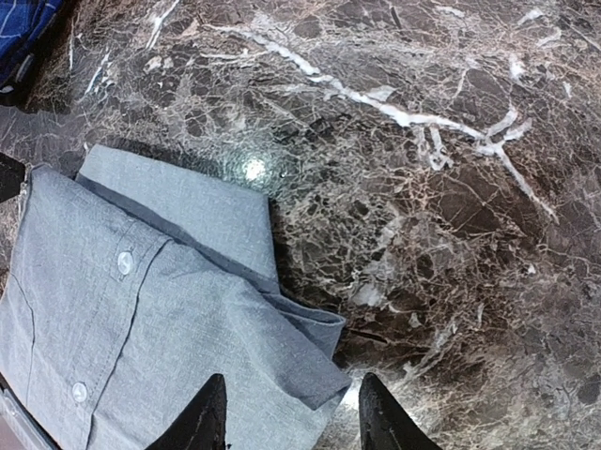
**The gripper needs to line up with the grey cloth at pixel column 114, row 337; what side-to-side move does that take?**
9.5 cm left

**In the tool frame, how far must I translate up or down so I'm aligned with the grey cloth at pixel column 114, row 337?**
3.0 cm down

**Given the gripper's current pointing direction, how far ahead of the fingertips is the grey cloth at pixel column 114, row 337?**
4.4 cm

